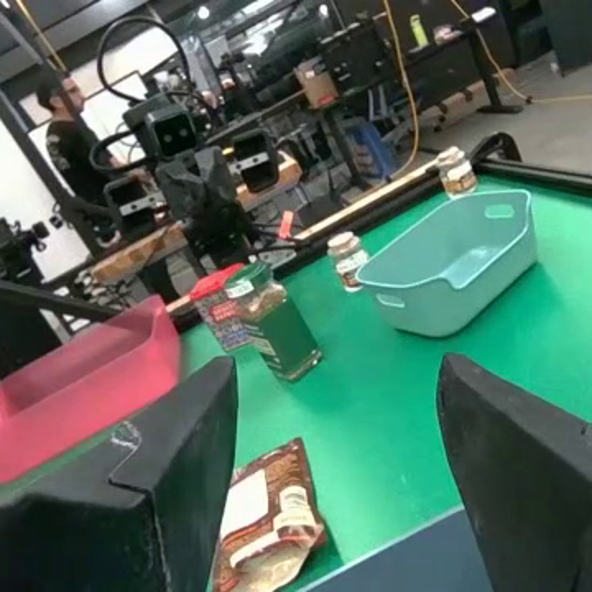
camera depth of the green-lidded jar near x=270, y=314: 0.474 m
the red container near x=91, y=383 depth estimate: 0.582 m
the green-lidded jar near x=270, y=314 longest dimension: 0.112 m
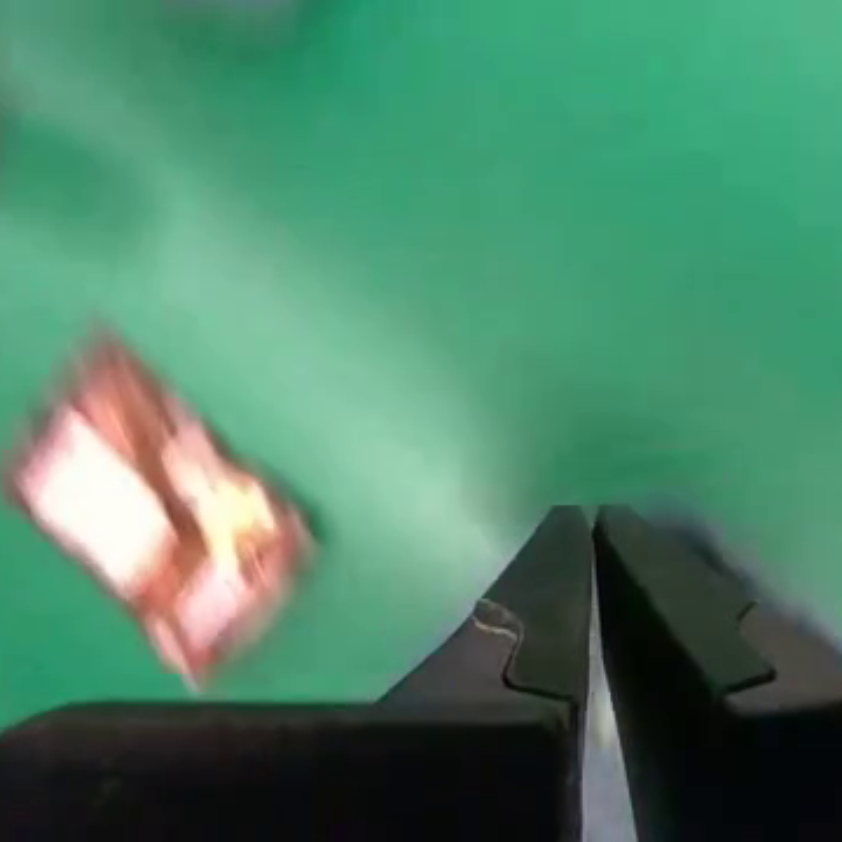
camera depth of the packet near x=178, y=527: 0.279 m
